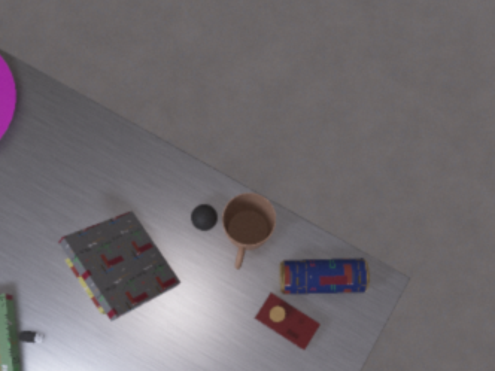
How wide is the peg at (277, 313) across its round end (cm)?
about 2.3 centimeters
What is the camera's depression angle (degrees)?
about 77°
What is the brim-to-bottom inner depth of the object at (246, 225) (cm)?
about 9.8 centimeters
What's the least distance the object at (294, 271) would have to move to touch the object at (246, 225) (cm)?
about 3.8 centimeters
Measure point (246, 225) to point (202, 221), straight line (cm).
about 7.9 centimeters
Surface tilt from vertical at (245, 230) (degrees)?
about 90°
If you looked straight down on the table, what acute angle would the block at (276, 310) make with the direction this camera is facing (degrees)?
about 61°
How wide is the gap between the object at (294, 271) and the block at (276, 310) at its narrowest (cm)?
about 0.8 centimeters
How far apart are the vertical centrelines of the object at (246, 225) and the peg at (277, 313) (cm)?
about 14.2 centimeters
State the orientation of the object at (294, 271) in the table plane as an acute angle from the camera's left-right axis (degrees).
about 2°
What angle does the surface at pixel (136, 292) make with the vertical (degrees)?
about 44°
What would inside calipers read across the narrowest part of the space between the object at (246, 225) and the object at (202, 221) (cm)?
about 1.4 centimeters
